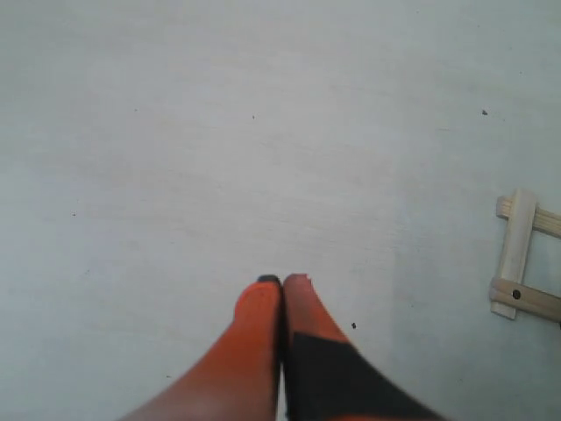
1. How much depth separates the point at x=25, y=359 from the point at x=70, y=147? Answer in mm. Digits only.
48
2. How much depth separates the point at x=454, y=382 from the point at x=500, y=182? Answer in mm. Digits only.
71
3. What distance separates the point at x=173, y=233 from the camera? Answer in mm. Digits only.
308
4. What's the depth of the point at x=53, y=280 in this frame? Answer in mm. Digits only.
281
